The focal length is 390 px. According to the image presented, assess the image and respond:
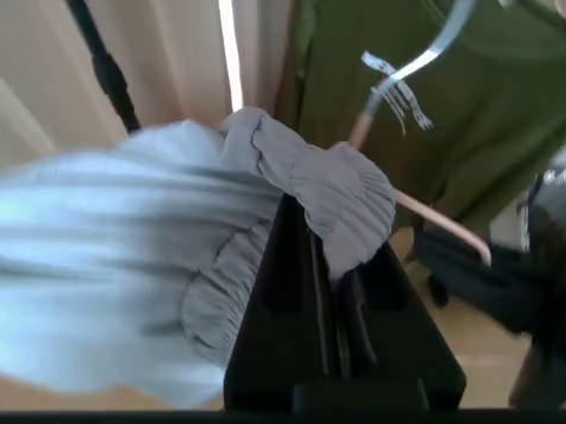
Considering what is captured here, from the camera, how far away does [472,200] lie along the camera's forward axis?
0.533m

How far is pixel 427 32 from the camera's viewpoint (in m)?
0.458

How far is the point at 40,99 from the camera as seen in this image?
28.57 inches

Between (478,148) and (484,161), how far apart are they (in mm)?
21

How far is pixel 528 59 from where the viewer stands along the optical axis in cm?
38.4

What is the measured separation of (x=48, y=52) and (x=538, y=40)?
2.385 feet

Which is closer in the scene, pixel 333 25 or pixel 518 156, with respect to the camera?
pixel 518 156

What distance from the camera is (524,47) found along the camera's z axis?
0.381 meters

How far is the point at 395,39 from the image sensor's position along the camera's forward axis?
0.500m

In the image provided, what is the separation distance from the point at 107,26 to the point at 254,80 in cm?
25.6

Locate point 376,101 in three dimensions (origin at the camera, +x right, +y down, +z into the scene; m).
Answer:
(0.144, -0.171, 0.595)

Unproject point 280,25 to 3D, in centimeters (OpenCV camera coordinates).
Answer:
(-0.6, -31.8, 65.5)

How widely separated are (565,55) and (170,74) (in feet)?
2.121

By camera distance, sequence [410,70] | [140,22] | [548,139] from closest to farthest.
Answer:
[548,139], [410,70], [140,22]

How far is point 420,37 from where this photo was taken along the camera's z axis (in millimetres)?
470

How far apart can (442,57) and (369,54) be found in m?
0.120

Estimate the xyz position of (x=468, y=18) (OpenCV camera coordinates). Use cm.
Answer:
(20.1, -21.0, 41.2)

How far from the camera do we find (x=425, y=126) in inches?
21.49

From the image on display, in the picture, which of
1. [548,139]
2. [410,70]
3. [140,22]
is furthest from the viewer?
[140,22]

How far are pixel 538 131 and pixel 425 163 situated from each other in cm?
19.2

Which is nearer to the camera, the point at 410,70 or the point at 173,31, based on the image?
the point at 410,70

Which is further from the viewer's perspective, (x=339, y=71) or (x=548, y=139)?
(x=339, y=71)

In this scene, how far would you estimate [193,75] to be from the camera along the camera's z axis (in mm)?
739
